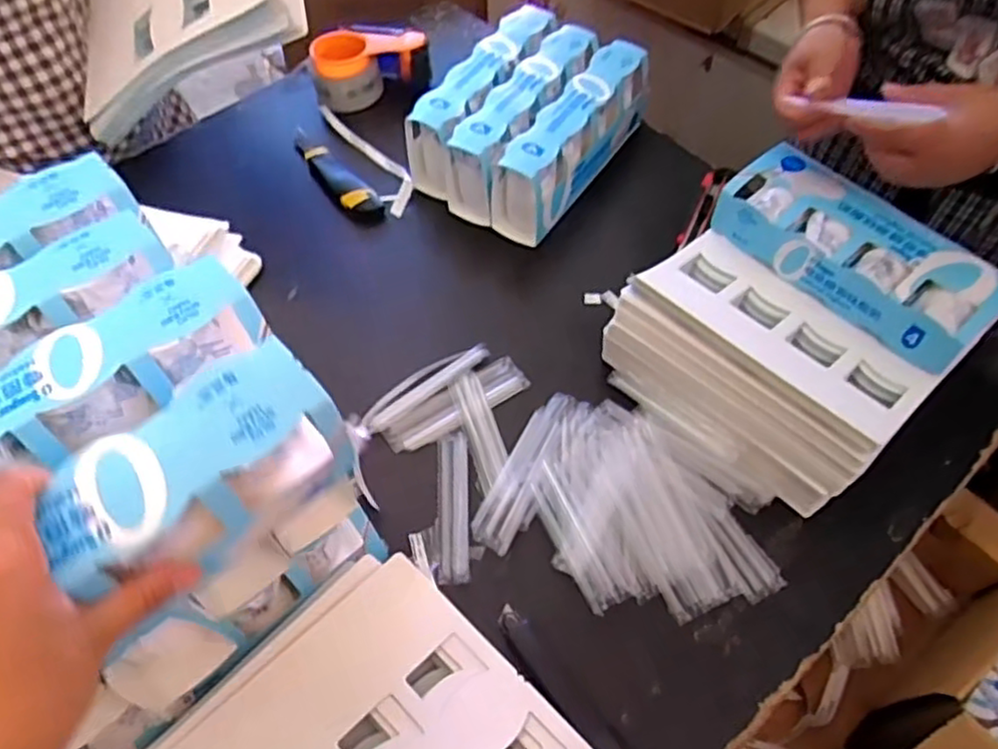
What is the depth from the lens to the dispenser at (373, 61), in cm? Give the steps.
Opposite edges: (311, 72), (429, 72)
Physical span across the view ≈ 16.0 cm
Span in pixels = 429 - 311 = 118 px
Focal length ≈ 690 px
Distance from the camera = focal length × physical span / span in pixels = 690 × 16.0 / 118 = 93.6 cm
